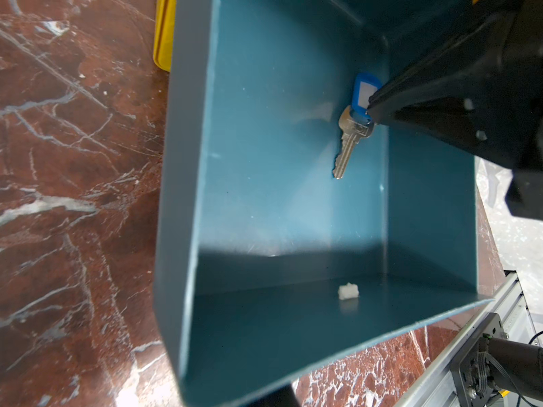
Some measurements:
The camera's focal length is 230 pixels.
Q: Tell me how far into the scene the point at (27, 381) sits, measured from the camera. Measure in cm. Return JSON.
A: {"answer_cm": 11}
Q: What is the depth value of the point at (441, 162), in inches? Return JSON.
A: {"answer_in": 7}
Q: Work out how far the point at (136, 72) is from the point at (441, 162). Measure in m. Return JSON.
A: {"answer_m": 0.23}
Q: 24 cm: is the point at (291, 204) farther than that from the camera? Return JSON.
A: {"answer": false}
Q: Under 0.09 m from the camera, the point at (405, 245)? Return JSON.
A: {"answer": false}
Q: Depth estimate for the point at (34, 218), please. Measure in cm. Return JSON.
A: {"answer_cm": 12}
